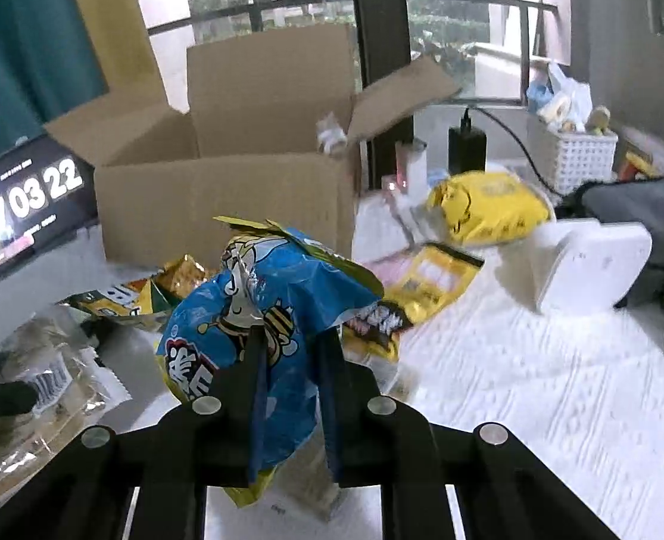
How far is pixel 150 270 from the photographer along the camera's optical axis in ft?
1.276

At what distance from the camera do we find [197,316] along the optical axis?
140 mm

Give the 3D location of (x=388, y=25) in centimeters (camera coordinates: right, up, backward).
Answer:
(9.2, 34.9, -44.4)

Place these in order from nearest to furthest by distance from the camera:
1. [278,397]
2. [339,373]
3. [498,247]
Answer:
1. [339,373]
2. [278,397]
3. [498,247]

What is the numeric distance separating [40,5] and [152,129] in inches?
10.84

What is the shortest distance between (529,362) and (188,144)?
0.533 meters

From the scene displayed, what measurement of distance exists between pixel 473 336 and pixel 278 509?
19.8 cm

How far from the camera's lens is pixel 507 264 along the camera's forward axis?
13.82 inches

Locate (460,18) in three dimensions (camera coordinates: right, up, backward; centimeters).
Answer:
(81.4, 144.5, -170.5)

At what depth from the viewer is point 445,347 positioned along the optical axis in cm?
28.3

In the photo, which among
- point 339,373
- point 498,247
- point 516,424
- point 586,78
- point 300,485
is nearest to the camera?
point 339,373

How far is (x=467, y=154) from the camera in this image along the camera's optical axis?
1.384ft

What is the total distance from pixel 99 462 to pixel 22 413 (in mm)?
147

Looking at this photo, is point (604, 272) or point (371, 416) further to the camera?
point (604, 272)

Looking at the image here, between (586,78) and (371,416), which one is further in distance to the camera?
(586,78)

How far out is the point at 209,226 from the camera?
32.5 centimetres

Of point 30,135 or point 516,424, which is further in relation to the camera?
point 30,135

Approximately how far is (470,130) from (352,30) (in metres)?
0.229

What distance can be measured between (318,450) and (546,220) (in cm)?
32.1

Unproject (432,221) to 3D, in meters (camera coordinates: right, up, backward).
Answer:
(0.112, 0.052, -0.395)

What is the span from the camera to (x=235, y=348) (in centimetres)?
12.8

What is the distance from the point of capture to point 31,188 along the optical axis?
1.350 ft

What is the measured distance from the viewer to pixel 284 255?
0.396 feet
